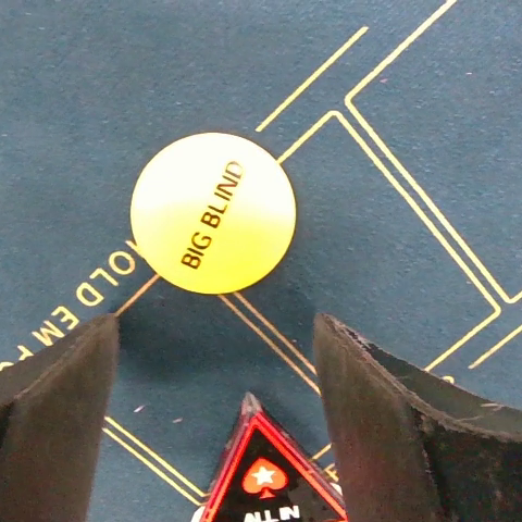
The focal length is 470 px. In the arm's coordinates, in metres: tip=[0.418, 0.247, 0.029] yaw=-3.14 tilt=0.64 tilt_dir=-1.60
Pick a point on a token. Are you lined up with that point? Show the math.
Token: pixel (213, 198)
Spot straight below the gripper: (211, 342)
Offset right in the image: about 0.000 m
Offset up in the image: about 0.048 m
Image right, in the arm's axes = (cos(yaw), sin(yaw)) = (cos(-3.14), sin(-3.14)) = (-1.000, -0.002)
Image up, in the arm's axes = (-sin(yaw), cos(yaw)) = (0.002, -1.000)
Move = offset right * image right + offset up * image up = 0.000 * (-1.000, -0.002) + 0.048 * (0.002, -1.000) = (0.000, -0.048) m
New position = tip + move = (0.418, 0.247) + (0.000, -0.048) = (0.418, 0.199) m
Length of the move = sqrt(0.000^2 + (-0.048)^2) = 0.048 m
Lined up (within 0.02 m)? 0.048 >= 0.02, so no
